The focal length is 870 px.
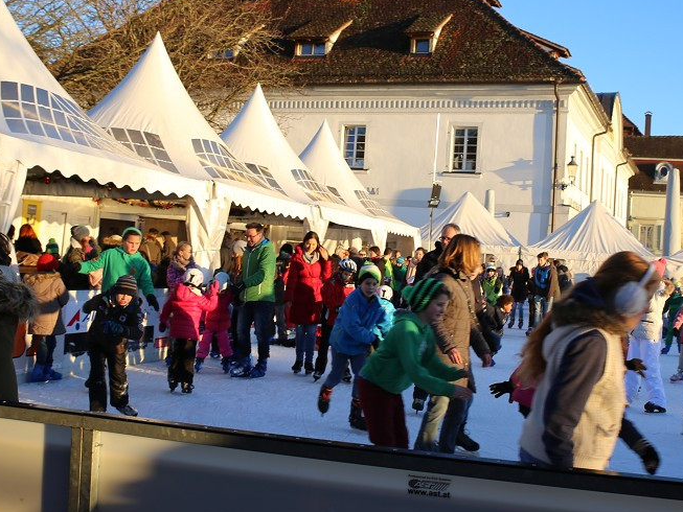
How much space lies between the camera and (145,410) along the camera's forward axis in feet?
25.8

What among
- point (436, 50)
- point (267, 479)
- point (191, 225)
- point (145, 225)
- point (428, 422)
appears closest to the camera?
point (267, 479)

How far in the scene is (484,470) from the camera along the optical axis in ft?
8.30

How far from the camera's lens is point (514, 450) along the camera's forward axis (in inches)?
280

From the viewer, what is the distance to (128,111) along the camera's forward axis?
571 inches

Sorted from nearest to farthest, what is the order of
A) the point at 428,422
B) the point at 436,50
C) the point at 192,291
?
the point at 428,422
the point at 192,291
the point at 436,50

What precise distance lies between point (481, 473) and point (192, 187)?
10.9 metres

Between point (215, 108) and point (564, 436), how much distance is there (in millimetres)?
25552

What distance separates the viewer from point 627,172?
53554mm

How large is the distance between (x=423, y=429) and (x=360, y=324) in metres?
2.15

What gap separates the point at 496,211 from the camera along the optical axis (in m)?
30.9

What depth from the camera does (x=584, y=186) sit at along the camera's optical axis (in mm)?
35122

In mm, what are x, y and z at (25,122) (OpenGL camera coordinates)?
(-3921, 1660, -10837)

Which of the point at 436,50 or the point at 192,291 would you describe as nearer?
the point at 192,291

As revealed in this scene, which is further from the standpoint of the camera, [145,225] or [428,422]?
[145,225]

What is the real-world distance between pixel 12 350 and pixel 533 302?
16808mm

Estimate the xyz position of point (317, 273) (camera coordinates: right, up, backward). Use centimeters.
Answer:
(-30, -21, -1077)

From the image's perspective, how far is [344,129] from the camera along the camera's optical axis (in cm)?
3270

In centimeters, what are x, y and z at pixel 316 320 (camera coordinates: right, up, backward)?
(-31, -79, -1068)

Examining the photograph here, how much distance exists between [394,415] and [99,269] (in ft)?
15.3

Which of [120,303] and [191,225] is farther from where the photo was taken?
[191,225]

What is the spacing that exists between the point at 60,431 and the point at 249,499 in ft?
2.30

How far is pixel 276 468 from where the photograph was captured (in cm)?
273
